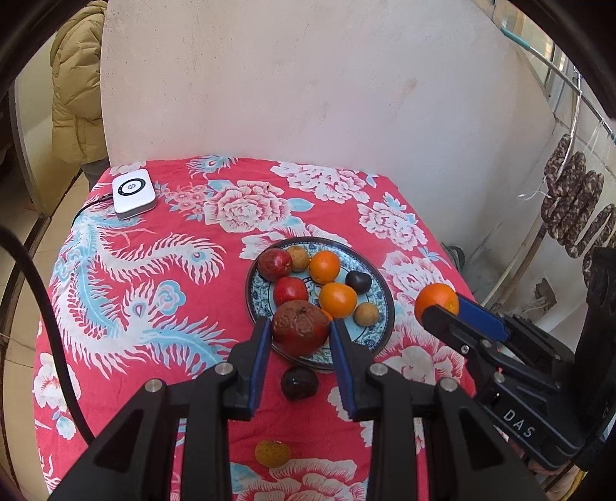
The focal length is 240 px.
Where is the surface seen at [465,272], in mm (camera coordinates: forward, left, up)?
(943, -824, -44)

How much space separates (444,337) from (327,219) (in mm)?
234

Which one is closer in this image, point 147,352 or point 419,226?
point 147,352

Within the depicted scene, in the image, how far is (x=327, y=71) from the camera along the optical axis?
273 mm

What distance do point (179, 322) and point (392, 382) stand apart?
17.6 centimetres

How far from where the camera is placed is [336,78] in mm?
286

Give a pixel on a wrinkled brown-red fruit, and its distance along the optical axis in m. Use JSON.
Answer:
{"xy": [301, 328], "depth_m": 0.109}

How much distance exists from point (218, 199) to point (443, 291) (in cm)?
27.5

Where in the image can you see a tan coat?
(77, 96)

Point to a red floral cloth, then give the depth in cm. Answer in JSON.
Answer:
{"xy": [154, 270], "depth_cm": 20.4}

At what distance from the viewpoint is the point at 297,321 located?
0.362 feet

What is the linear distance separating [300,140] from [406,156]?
244mm

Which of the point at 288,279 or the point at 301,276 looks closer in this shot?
the point at 288,279

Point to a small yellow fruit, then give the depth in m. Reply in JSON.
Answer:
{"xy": [272, 454], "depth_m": 0.118}

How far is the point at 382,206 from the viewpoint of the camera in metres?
0.38

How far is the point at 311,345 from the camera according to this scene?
10.9cm

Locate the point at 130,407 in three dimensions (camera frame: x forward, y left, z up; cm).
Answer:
(5.0, 5.3, -4.6)

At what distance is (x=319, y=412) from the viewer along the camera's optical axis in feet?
0.53

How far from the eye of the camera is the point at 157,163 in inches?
12.24

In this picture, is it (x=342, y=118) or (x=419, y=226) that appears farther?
(x=419, y=226)

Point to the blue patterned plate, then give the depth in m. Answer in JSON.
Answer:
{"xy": [382, 307], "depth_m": 0.230}

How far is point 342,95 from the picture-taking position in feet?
1.02

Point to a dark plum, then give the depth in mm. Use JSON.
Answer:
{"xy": [358, 281], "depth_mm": 229}
